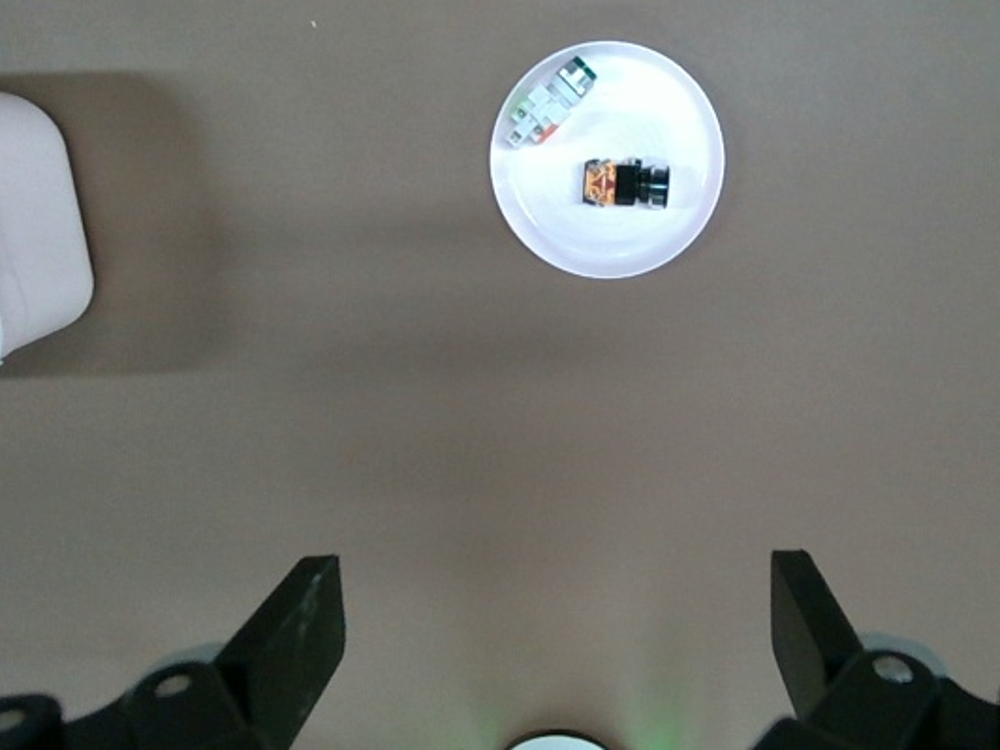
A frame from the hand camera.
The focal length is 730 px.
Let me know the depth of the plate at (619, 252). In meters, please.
About 0.602 meters from the camera.
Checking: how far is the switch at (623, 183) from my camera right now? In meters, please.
Maybe 0.564 meters.
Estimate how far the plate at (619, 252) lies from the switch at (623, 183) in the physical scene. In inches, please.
Close to 2.5 inches.
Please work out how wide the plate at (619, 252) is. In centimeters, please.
It measures about 18.6 centimeters.
